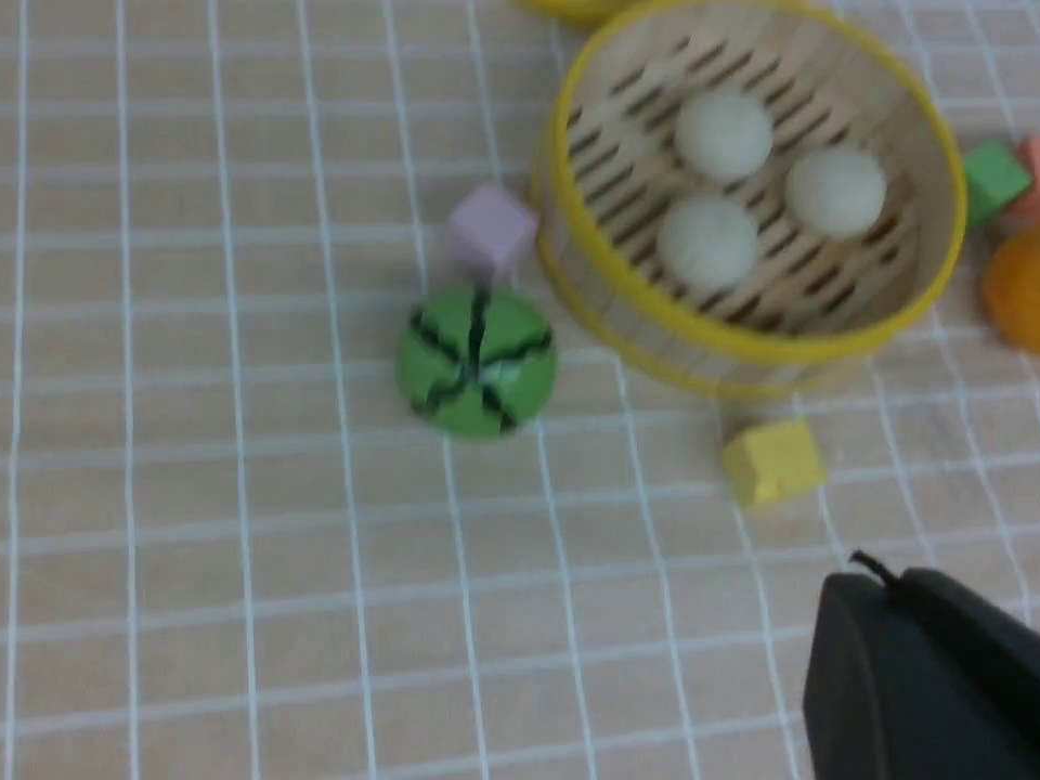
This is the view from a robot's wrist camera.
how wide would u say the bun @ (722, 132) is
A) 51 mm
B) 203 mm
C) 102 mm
A
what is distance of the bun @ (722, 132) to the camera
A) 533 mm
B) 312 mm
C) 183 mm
A
